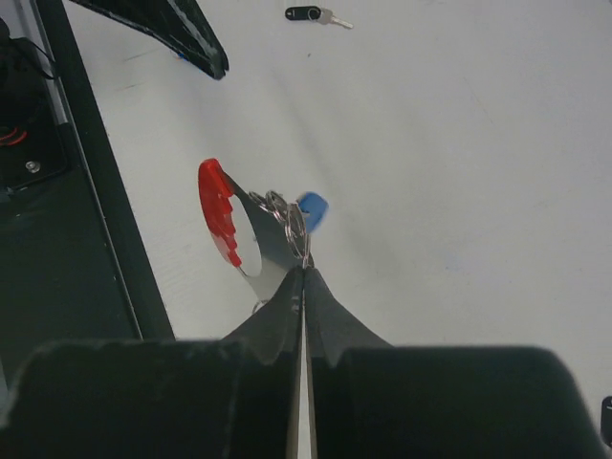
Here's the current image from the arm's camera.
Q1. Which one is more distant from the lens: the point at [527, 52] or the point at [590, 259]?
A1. point at [527, 52]

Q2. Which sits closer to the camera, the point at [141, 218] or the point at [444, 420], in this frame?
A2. point at [444, 420]

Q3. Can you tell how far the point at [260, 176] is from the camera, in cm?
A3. 43.7

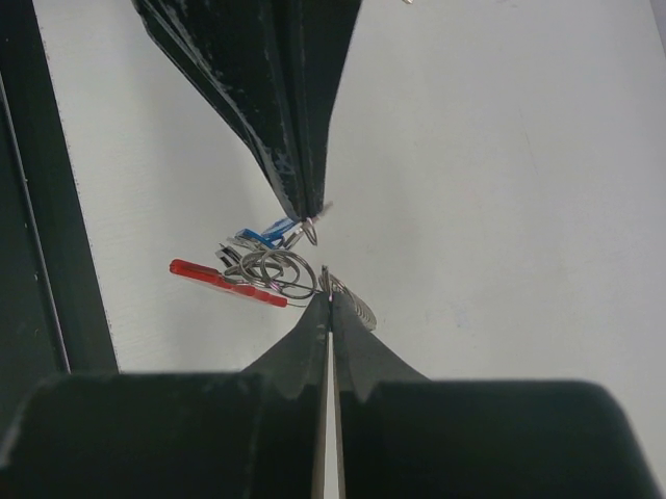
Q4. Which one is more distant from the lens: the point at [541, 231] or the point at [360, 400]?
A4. point at [541, 231]

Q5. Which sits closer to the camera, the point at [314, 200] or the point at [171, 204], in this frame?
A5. point at [314, 200]

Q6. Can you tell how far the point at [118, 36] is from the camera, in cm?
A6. 33.4

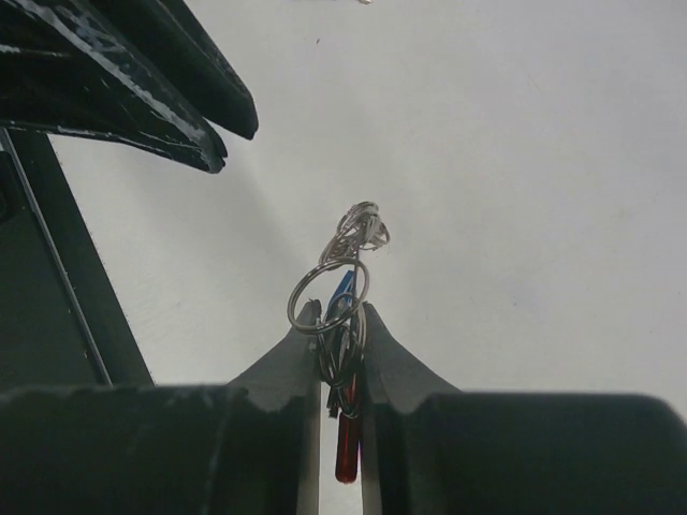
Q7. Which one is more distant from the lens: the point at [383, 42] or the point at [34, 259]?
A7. point at [383, 42]

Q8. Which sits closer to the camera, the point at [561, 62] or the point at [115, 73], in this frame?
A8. point at [115, 73]

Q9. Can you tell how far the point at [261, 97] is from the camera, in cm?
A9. 40.3

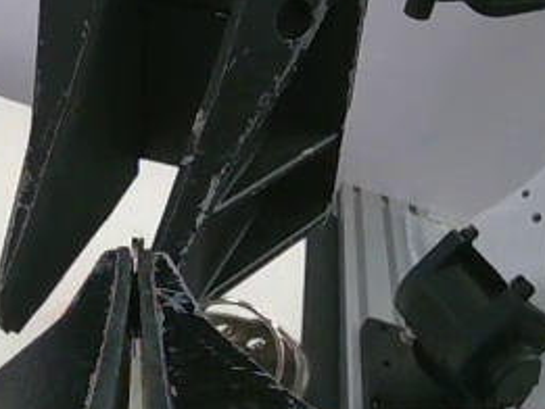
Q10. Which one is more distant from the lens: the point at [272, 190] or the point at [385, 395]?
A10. point at [385, 395]

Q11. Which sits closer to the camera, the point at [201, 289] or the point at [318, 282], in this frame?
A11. point at [201, 289]

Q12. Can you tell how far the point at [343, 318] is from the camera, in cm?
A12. 67.2

